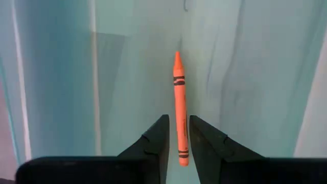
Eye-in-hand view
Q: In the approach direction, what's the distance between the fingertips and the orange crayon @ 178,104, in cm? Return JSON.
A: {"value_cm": 1.9}
